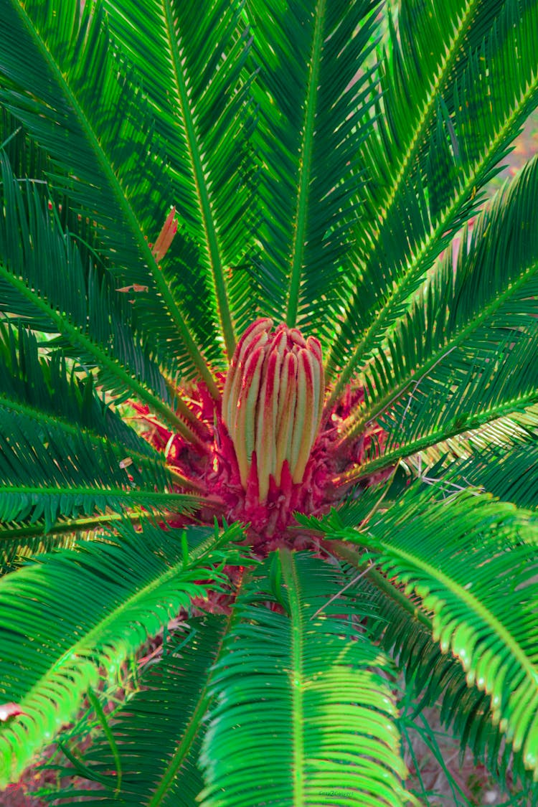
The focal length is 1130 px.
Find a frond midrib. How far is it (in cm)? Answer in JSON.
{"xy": [122, 607], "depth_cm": 164.2}
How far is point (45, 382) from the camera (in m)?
2.051
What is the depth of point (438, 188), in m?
2.159
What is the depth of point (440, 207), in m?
2.172
